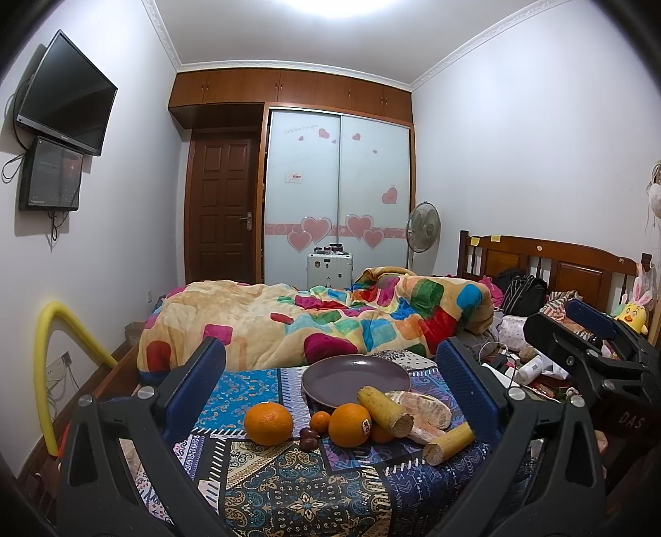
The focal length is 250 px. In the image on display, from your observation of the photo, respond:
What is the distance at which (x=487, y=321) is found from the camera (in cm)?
84.4

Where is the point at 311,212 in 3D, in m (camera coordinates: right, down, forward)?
(-0.180, -0.491, 2.292)

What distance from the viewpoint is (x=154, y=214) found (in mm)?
1894

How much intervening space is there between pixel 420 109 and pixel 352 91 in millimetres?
738

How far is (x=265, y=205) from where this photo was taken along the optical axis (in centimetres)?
219.3

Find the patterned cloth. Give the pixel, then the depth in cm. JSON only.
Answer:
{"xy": [289, 475], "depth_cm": 21.7}

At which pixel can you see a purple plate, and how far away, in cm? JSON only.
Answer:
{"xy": [355, 378], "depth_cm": 44.9}

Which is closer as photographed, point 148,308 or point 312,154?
point 148,308

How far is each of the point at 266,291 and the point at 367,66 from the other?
2.390 m

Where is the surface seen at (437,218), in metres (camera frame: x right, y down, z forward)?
(0.907, -0.408, 2.012)

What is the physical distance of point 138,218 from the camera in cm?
158.7

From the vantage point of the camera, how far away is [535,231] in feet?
3.717

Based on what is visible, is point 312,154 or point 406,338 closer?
point 406,338

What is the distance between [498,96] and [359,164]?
146.2 cm

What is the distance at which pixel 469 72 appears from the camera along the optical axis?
1.401 meters

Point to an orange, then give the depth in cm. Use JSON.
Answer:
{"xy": [269, 424], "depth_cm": 26.3}

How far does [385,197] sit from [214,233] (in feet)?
6.213

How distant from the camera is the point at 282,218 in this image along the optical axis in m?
2.245

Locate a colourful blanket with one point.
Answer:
[314, 322]

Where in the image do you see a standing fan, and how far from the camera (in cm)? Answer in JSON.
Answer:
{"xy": [422, 227], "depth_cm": 197.0}

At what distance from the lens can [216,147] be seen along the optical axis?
8.213 ft

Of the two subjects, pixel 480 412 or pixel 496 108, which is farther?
pixel 496 108
